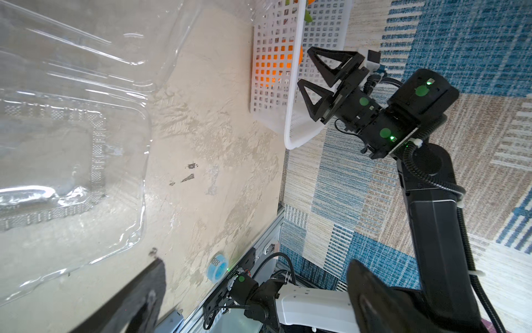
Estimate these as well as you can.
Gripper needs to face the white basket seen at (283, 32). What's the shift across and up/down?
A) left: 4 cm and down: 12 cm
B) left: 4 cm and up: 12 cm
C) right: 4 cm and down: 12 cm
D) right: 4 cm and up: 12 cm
D
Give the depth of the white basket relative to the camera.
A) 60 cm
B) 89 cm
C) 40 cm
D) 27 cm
D
